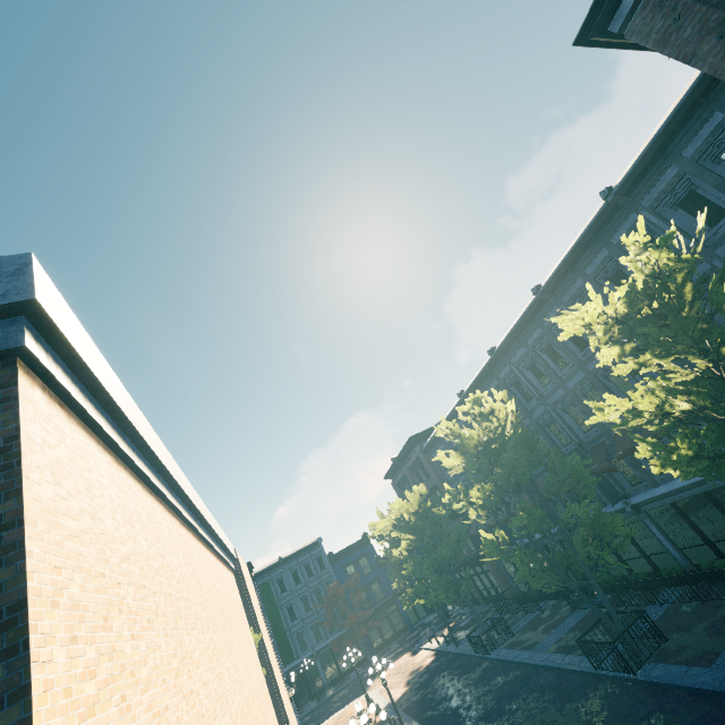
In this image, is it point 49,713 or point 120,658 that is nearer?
point 49,713

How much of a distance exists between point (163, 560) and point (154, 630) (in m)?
1.43

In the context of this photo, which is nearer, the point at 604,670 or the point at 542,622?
the point at 604,670

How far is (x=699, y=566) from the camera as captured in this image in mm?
15711

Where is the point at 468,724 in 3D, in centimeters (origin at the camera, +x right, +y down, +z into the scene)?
(463, 1583, 1585)

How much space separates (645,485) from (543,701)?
9.99 meters

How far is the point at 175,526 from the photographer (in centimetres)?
680

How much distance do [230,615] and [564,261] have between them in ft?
59.2

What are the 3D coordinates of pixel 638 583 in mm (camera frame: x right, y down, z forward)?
(12246, 9832, 16094)

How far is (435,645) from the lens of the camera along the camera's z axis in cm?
2992

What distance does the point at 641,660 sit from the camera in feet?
41.9

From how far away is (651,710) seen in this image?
10672 millimetres

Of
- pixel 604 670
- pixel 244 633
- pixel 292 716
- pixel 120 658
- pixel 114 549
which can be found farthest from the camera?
pixel 292 716

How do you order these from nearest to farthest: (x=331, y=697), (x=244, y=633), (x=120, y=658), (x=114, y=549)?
(x=120, y=658) → (x=114, y=549) → (x=244, y=633) → (x=331, y=697)

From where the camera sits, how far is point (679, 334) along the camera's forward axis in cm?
773

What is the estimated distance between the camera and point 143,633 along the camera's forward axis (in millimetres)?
3641

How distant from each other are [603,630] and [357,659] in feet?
108

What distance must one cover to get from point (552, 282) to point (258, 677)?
19093mm

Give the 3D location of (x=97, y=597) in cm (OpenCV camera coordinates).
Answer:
(-218, 193, 298)

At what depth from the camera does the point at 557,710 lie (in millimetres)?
13172

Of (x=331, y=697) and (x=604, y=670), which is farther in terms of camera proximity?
(x=331, y=697)

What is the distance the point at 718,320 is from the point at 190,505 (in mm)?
17597

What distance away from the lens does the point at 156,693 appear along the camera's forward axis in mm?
3473
